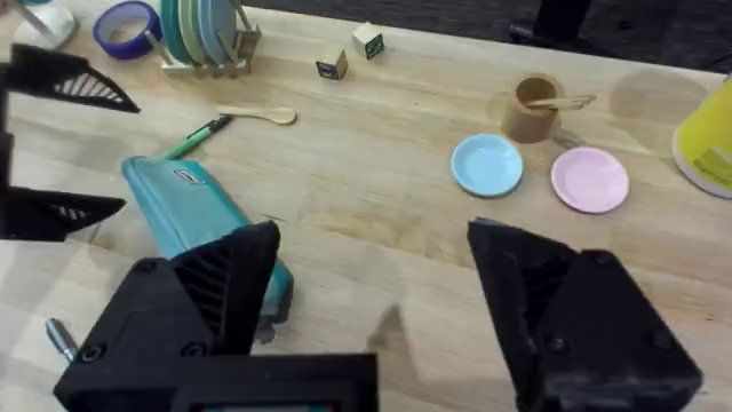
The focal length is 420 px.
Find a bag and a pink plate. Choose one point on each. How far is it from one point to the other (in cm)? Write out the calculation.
Bag: at (196, 218), depth ≈ 41.5 cm
Pink plate: at (589, 181), depth ≈ 45.9 cm
Difference in the image plane ≈ 41.5 cm
Depth difference = 45.9 − 41.5 = 4.4 cm
Distance = √(difference in the image plane² + depth difference²) = √(41.5² + 4.4²) = 41.7 cm
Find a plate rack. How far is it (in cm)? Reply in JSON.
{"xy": [211, 68], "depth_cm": 58.1}
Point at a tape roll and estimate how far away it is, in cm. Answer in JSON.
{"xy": [124, 26], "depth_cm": 65.7}
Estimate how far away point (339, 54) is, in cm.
54.3
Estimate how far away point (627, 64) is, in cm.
52.3
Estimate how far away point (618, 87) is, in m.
0.511
